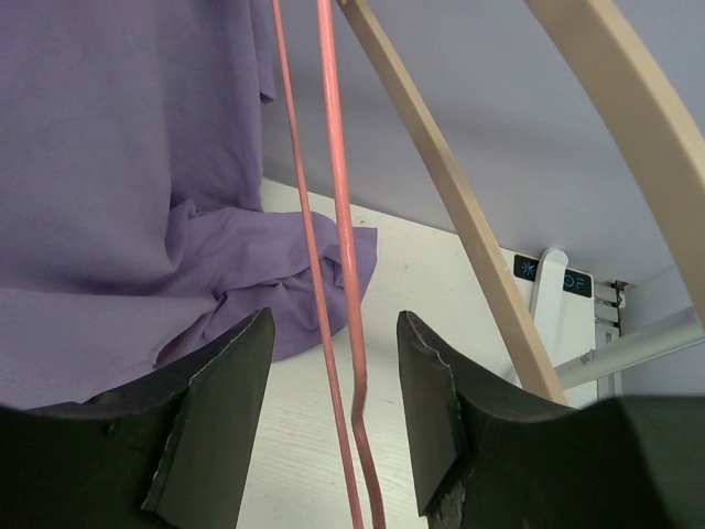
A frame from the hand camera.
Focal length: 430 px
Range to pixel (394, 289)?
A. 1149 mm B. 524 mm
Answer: B
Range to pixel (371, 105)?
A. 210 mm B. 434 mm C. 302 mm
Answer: B
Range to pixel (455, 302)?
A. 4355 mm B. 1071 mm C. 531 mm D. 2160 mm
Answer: C
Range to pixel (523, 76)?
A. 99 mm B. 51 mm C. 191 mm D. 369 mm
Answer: D
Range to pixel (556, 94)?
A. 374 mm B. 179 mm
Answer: A
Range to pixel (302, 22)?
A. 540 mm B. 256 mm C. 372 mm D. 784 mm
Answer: C
